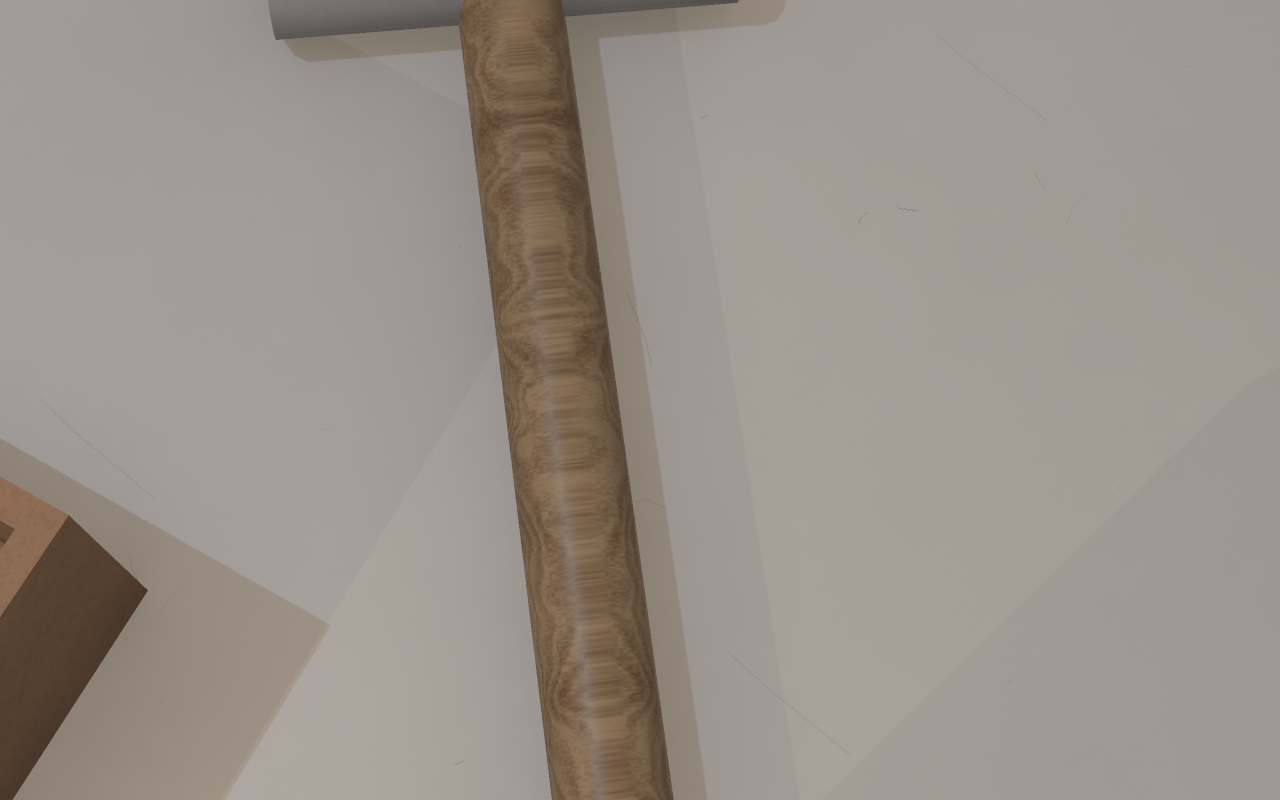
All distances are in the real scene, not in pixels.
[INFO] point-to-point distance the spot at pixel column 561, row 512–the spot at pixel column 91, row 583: 9.4 centimetres
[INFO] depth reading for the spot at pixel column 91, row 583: 33.4 centimetres
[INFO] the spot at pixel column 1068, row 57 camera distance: 43.1 centimetres
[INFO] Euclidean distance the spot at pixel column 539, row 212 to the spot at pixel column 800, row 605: 10.4 centimetres
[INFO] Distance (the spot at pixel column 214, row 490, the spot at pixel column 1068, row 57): 23.1 centimetres
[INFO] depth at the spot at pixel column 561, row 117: 38.9 centimetres
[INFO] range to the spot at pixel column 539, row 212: 38.0 centimetres
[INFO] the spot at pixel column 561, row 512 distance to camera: 36.3 centimetres
